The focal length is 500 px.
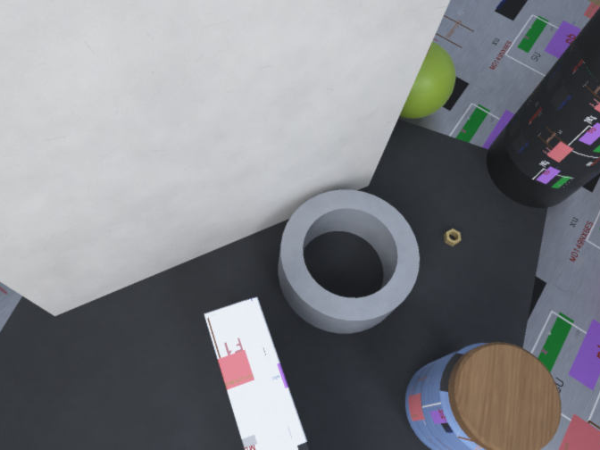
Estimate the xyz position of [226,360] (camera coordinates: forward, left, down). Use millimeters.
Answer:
(315, 47, 86)

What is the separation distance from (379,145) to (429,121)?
133 millimetres

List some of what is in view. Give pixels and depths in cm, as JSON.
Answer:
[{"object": "jar", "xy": [484, 400], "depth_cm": 30.4}, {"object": "nut", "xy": [454, 235], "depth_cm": 46.3}]

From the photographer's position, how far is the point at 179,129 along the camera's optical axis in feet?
0.873

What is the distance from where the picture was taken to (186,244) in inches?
15.80

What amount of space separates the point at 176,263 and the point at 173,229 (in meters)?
0.068

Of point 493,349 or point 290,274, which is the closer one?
point 493,349

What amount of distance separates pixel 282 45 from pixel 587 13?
515 millimetres

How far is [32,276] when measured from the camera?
33.1 centimetres

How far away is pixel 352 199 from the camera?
16.42 inches

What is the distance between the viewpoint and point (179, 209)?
34.4 centimetres

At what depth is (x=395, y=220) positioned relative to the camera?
41.3 cm

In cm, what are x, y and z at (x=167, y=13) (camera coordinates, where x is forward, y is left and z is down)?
(19.8, 5.3, -8.4)

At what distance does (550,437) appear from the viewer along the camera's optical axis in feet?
0.981

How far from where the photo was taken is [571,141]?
394 mm

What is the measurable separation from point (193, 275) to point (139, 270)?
1.82 inches

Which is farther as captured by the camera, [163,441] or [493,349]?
[163,441]
